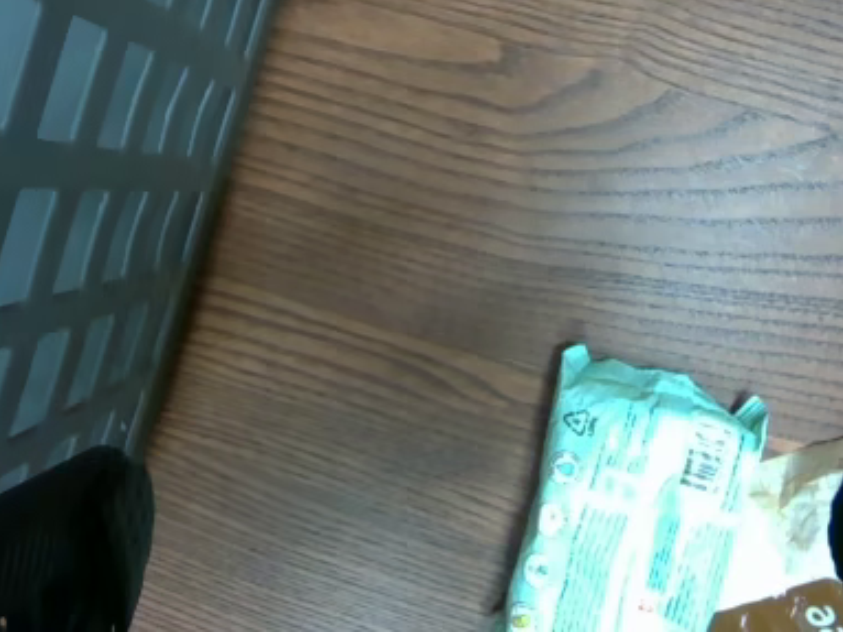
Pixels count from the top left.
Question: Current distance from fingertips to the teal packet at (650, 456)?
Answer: It measures 17.9 centimeters.

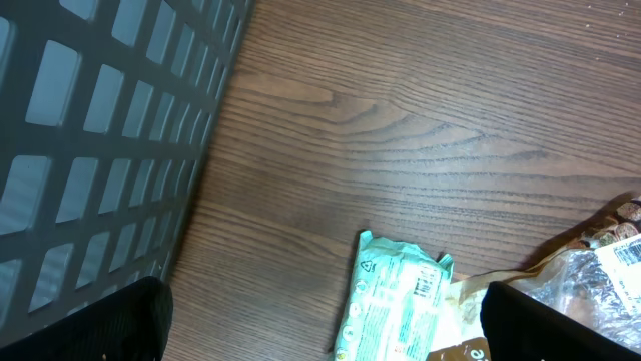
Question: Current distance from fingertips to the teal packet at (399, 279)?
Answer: It measures 17.9 centimeters.

